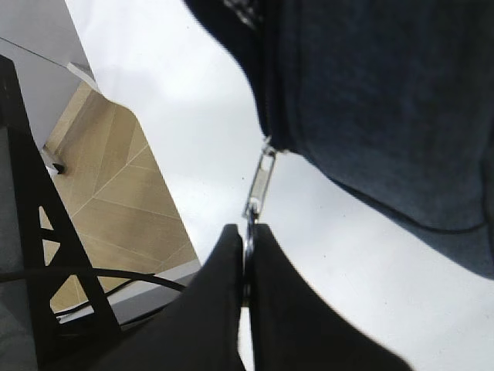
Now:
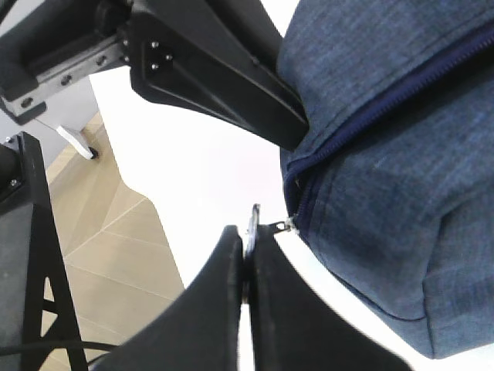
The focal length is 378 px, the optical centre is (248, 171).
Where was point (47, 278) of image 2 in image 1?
[41, 207]
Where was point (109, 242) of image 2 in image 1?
[134, 174]
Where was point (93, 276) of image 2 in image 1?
[124, 207]
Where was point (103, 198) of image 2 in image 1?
[123, 131]
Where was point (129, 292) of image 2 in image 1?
[159, 220]
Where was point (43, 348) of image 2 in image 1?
[47, 277]
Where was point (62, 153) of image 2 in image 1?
[76, 89]
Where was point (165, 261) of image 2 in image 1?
hidden
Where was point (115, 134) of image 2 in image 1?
[89, 42]
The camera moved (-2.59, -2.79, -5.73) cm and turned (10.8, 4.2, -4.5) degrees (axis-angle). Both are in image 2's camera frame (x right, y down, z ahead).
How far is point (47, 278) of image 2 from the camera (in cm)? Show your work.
Same point in image 1: (41, 207)
Lens distortion: small
Without the rotation = (41, 207) rotated by (-10.8, -4.2, 4.5) degrees = (-10, 265)
Disparity in x = -10 − 47 = -57 px
Pixels from centre = -10 − 248 = -258 px
Depth = (focal length × move right − pixels from centre × move ahead) / disparity = (378 × (-2.59) − (-258) × (-5.73)) / (-57) = (-979.02 − 1478.34) / (-57) = -2457.36 / (-57) = 43.1 cm
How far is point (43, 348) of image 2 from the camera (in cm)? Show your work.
Same point in image 1: (47, 277)
Lens distortion: small
Without the rotation = (47, 277) rotated by (-10.8, -4.2, 4.5) degrees = (-19, 346)
Disparity in x = -19 − 43 = -62 px
Pixels from centre = -19 − 248 = -267 px
Depth = (focal length × move right − pixels from centre × move ahead) / disparity = (378 × (-2.59) − (-267) × (-5.73)) / (-62) = (-979.02 − 1529.91) / (-62) = -2508.93 / (-62) = 40.5 cm
